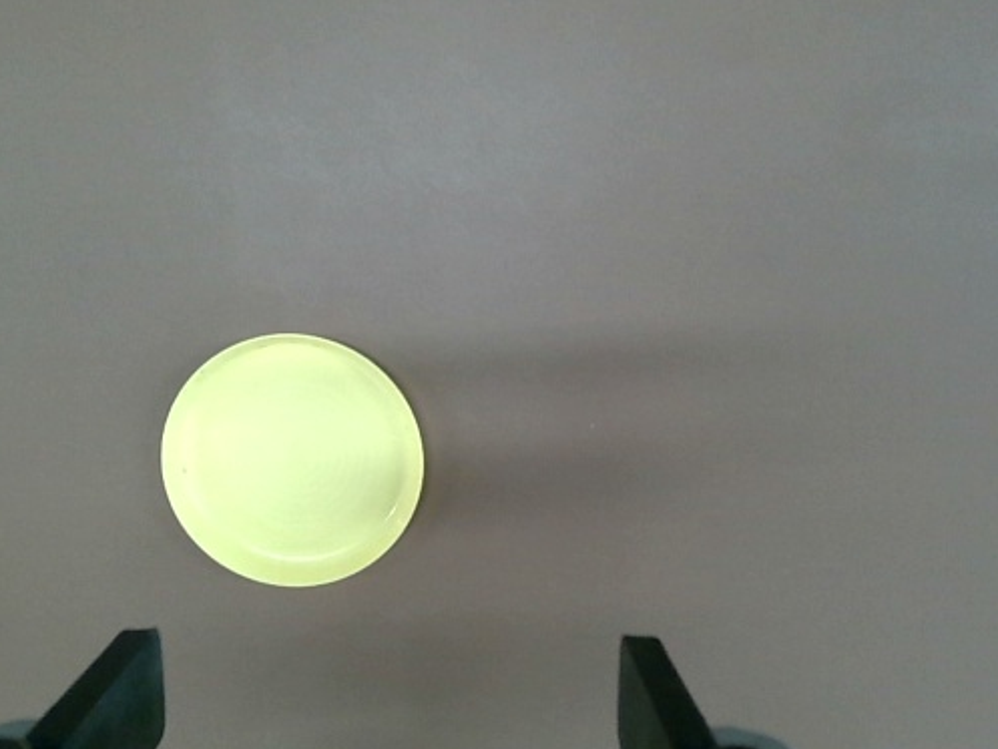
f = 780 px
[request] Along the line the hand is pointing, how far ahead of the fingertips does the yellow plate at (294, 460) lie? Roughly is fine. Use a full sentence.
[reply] Along the gripper's pointing direction, the yellow plate at (294, 460) lies ahead of the fingertips by 0.40m.
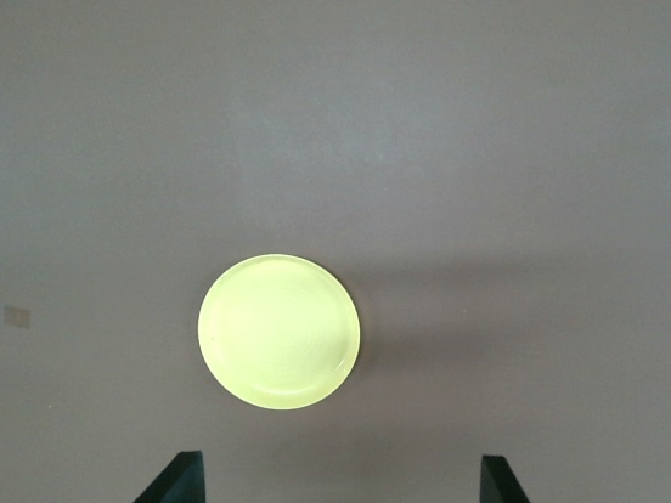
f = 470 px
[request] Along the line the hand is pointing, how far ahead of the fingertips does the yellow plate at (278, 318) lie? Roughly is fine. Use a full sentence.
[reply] Along the gripper's pointing direction, the yellow plate at (278, 318) lies ahead of the fingertips by 0.39m.
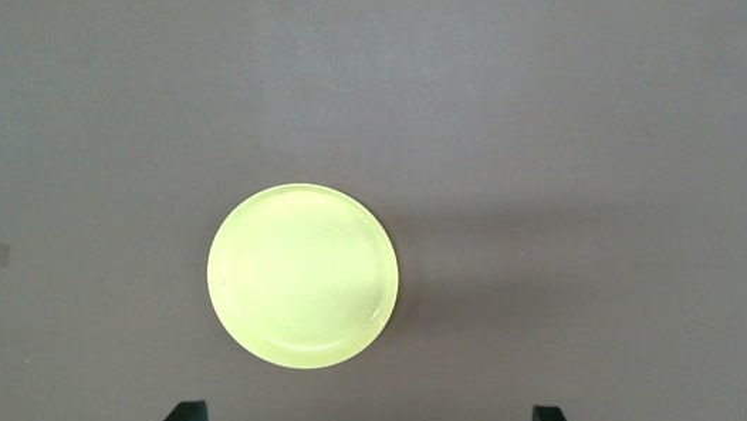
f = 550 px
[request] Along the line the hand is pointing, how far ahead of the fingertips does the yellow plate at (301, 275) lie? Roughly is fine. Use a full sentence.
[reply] Along the gripper's pointing direction, the yellow plate at (301, 275) lies ahead of the fingertips by 0.38m.
